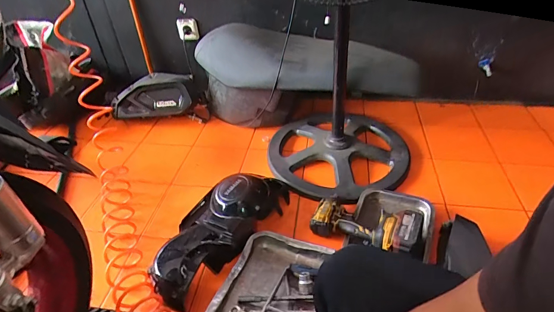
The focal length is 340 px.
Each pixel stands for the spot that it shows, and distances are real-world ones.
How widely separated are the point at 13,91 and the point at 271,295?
126.7cm

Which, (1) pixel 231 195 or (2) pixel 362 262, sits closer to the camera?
(2) pixel 362 262

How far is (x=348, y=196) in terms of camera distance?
99.4 centimetres

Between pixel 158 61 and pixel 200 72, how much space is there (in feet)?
0.698

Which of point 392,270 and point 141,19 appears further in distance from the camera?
point 141,19

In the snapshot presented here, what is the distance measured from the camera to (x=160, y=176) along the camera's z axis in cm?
117.5

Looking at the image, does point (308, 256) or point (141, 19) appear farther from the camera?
point (141, 19)

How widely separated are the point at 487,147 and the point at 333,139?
0.747 meters

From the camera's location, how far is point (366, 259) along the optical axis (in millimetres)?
448

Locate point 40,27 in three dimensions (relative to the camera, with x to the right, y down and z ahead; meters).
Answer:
(-0.967, -0.526, 1.412)

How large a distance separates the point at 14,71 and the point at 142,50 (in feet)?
1.622

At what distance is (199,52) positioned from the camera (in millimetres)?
1397

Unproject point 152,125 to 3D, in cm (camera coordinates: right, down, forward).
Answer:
(-50.1, -12.4, 139.2)

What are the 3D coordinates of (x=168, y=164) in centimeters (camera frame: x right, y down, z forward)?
(-37.2, 3.0, 118.1)

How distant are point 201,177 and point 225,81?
1.150ft

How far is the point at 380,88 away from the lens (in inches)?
40.21

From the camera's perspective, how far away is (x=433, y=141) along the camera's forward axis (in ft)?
4.215

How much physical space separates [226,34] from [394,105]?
69.3 cm

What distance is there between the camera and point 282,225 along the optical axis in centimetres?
91.1

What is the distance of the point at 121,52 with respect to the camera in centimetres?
160.3

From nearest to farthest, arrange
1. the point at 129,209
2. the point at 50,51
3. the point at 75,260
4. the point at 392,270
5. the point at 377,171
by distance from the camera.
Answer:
the point at 392,270 → the point at 75,260 → the point at 129,209 → the point at 377,171 → the point at 50,51

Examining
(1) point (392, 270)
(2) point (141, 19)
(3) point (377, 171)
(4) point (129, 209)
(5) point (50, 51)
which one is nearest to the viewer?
(1) point (392, 270)

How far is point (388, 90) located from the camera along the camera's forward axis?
104.8 cm
